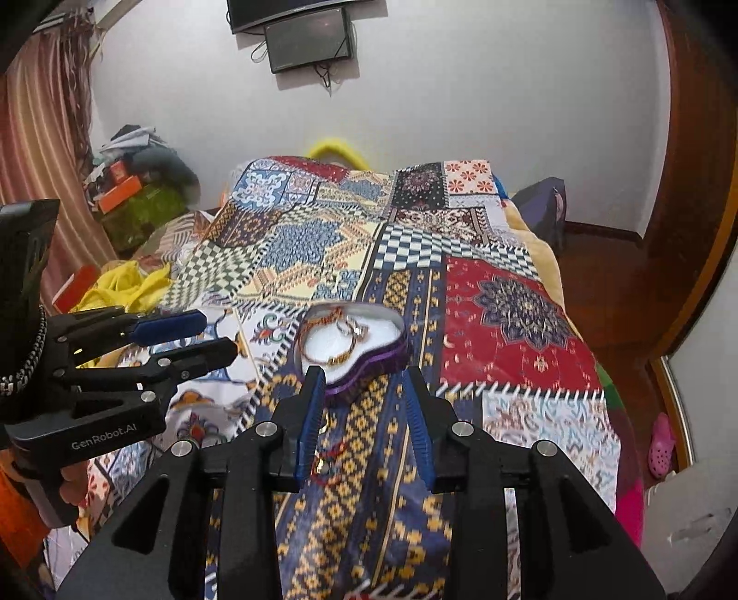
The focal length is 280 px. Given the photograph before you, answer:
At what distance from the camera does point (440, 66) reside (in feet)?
3.03

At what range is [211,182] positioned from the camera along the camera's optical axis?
148.3 centimetres

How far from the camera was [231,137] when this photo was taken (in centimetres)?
127.8

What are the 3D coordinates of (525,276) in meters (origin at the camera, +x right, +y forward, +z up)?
(0.234, 0.353, 0.042)

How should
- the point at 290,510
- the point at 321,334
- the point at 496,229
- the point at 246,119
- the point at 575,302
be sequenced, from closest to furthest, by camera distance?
the point at 290,510, the point at 321,334, the point at 496,229, the point at 575,302, the point at 246,119

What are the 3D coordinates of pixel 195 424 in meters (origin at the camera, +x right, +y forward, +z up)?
(-0.138, 0.196, -0.100)

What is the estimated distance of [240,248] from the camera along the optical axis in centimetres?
53.0

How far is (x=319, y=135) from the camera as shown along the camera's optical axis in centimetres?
126.1

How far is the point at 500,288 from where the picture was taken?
285 millimetres

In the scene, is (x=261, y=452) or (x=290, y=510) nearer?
(x=261, y=452)

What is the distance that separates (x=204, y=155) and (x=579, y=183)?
2.21 m

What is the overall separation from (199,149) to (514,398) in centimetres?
185.9

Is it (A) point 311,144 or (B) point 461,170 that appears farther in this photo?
(A) point 311,144

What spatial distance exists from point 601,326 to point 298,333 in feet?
4.19

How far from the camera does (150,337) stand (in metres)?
0.15

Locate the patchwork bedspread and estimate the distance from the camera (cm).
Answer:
(508,314), 25.2 cm

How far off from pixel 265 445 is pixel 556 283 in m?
0.52

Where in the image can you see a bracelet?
[330, 344]

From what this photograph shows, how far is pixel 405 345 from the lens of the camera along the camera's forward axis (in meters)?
0.23

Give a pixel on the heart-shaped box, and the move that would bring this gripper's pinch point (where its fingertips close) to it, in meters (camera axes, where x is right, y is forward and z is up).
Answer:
[369,358], offset (0.007, 0.088, -0.004)
